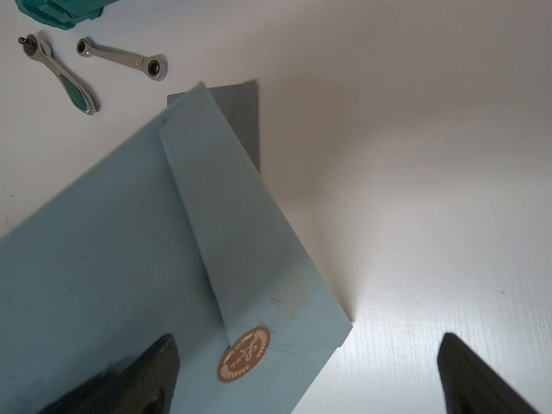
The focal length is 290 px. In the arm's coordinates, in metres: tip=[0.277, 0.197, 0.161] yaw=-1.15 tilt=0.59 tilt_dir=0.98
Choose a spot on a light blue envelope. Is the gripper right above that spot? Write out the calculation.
Light blue envelope: pixel (178, 191)
Going straight down, the gripper lands at: (368, 261)
Offset right in the picture ≈ -0.038 m
Offset up in the picture ≈ 0.050 m
Picture right, in the arm's axes = (cos(yaw), sin(yaw)) = (cos(-1.15), sin(-1.15)) = (0.408, -0.913)
Picture up, in the arm's axes = (-sin(yaw), cos(yaw)) = (0.913, 0.408)
Move = offset right * picture right + offset up * picture up = -0.038 * (0.408, -0.913) + 0.050 * (0.913, 0.408) = (0.030, 0.055) m
Goal = tip + move = (0.277, 0.197) + (0.030, 0.055) = (0.307, 0.252) m
Length of the move = sqrt(0.030^2 + 0.055^2) = 0.063 m
Lined up (within 0.02 m)? 0.063 >= 0.02, so no
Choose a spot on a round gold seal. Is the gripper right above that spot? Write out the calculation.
Round gold seal: pixel (242, 357)
Going straight down, the gripper lands at: (368, 261)
Offset right in the picture ≈ -0.045 m
Offset up in the picture ≈ -0.024 m
Picture right, in the arm's axes = (cos(yaw), sin(yaw)) = (cos(-1.15), sin(-1.15)) = (0.408, -0.913)
Picture up, in the arm's axes = (-sin(yaw), cos(yaw)) = (0.913, 0.408)
Move = offset right * picture right + offset up * picture up = -0.045 * (0.408, -0.913) + (-0.024) * (0.913, 0.408) = (-0.040, 0.031) m
Goal = tip + move = (0.277, 0.197) + (-0.040, 0.031) = (0.237, 0.228) m
Length of the move = sqrt((-0.040)^2 + 0.031^2) = 0.051 m
Lined up (within 0.02 m)? 0.051 >= 0.02, so no
